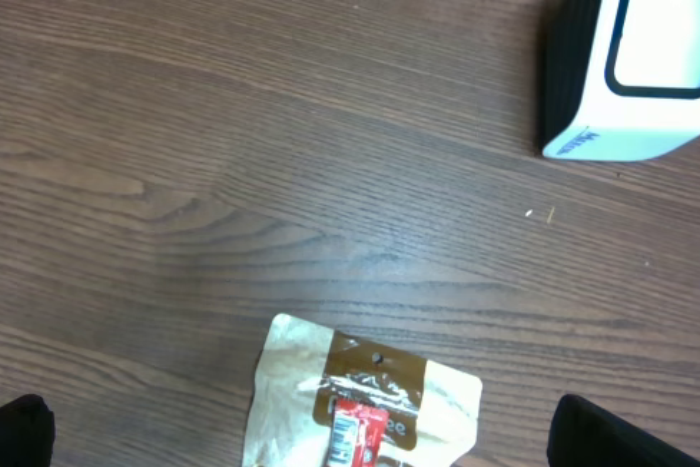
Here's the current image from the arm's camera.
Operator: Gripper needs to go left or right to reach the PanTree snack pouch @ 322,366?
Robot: right
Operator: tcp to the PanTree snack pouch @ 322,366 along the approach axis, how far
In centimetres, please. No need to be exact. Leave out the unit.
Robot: 19
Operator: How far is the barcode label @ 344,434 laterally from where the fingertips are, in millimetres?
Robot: right: 33
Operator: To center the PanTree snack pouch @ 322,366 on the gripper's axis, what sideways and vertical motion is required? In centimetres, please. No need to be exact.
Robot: right: 2 / down: 14
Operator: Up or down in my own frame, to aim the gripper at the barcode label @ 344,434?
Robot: down
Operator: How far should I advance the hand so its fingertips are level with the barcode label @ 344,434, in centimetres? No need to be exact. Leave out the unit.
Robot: 15
